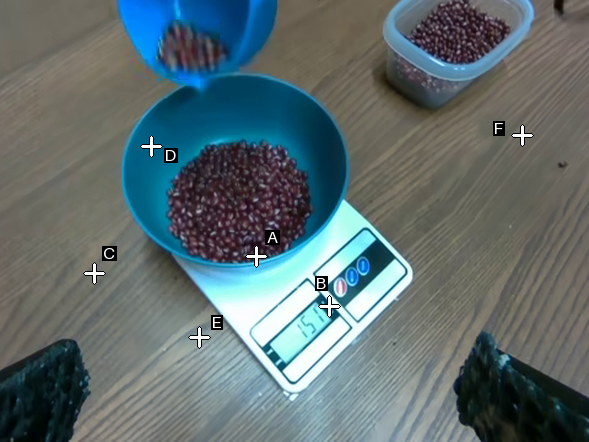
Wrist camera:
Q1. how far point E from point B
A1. around 11.3 cm

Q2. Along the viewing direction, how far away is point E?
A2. around 33.6 cm

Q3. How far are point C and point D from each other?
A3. around 13.2 cm

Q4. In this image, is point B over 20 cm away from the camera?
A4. yes

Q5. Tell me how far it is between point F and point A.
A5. around 33.6 cm

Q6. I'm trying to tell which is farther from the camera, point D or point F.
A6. point F

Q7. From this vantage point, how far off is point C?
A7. around 35.4 cm

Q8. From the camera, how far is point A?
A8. around 31.6 cm

